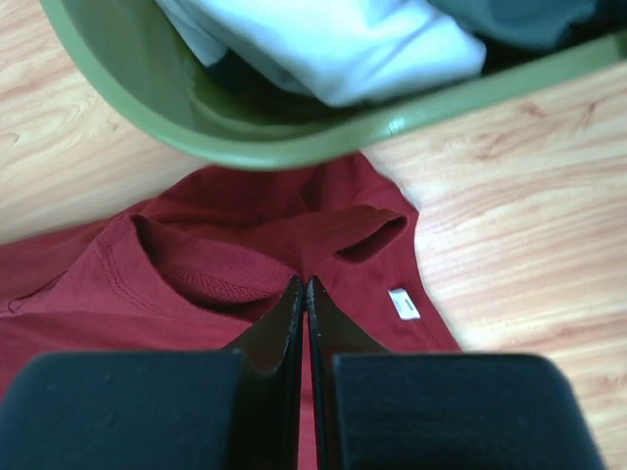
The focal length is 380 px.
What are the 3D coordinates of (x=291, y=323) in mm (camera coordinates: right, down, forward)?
(-4, 23, 96)

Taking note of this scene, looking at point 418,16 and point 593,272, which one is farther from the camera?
point 593,272

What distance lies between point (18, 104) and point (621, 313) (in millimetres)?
515

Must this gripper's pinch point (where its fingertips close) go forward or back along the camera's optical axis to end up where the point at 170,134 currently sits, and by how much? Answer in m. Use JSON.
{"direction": "back", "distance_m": 0.020}

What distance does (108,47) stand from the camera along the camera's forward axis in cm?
13.3

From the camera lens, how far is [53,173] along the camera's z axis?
31.7 cm

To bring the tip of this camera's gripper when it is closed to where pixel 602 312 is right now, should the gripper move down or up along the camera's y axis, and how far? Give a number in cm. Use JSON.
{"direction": "down", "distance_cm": 4.4}

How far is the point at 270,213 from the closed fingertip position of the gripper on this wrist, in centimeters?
15.0

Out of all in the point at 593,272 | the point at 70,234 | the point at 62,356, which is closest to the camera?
the point at 62,356

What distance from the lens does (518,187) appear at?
0.28 meters

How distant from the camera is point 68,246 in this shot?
312 millimetres

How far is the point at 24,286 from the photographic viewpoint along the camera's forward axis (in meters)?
0.31

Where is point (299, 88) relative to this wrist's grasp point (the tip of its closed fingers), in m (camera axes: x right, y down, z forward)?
(-0.004, -0.100, 0.060)

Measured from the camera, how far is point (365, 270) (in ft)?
1.00

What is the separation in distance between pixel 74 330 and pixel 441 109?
1.125ft

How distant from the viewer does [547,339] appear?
312 mm

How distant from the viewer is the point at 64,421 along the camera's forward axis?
0.03m

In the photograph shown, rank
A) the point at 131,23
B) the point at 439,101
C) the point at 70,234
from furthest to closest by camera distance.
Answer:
the point at 70,234 → the point at 131,23 → the point at 439,101

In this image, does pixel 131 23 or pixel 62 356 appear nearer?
pixel 62 356

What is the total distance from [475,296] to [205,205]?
0.745ft

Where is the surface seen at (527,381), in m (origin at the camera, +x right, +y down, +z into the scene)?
(0.019, 0.013, 0.032)

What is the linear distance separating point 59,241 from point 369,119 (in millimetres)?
308

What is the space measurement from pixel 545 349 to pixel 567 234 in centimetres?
10.0

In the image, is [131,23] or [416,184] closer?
[131,23]

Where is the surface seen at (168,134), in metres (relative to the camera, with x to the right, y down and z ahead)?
(-0.048, -0.034, 0.129)

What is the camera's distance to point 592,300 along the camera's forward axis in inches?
11.79

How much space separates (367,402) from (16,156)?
1.273 feet
